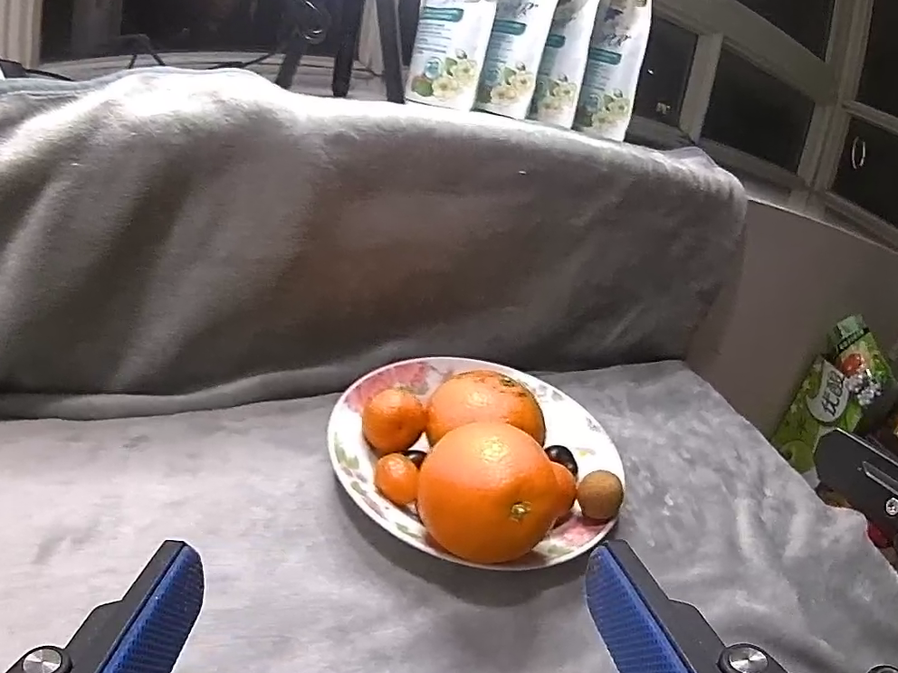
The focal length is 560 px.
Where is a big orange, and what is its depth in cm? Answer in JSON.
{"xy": [488, 491], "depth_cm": 22.2}
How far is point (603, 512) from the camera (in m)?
0.274
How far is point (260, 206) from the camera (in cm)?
30.4
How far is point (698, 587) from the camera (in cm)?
27.6
